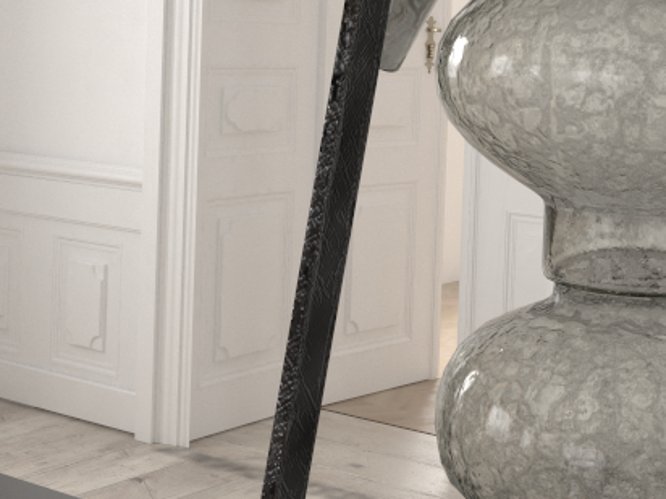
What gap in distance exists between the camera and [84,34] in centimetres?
450

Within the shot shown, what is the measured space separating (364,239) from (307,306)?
449 centimetres

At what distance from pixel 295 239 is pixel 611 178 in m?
4.37

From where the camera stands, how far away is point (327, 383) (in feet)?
15.9

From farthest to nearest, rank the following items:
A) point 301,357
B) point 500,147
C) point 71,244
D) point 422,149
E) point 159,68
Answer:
point 422,149 > point 71,244 > point 159,68 > point 301,357 > point 500,147

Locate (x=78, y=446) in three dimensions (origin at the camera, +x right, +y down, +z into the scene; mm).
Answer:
(-743, 570, 4366)

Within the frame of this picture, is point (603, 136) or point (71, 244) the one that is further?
point (71, 244)

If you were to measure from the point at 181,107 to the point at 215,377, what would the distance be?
85cm

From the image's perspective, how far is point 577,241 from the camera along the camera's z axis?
346mm

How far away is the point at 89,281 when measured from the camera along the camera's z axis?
4546 mm

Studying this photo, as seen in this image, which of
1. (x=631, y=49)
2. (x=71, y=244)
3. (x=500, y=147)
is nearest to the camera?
(x=631, y=49)

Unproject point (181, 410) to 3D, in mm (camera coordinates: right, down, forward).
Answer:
(-443, 471, 4362)

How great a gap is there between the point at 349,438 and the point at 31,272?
1.17 m

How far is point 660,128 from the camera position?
1.01 ft

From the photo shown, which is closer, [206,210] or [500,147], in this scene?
[500,147]

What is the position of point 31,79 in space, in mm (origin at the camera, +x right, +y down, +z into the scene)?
(-974, -552, 4673)

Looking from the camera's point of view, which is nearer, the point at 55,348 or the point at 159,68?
the point at 159,68

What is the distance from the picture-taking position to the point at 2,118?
15.7 feet

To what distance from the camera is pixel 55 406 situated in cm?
469

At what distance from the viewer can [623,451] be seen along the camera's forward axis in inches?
12.6

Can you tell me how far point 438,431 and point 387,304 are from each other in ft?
15.3

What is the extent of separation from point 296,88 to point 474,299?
0.90 metres

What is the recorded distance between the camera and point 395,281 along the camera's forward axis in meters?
5.03
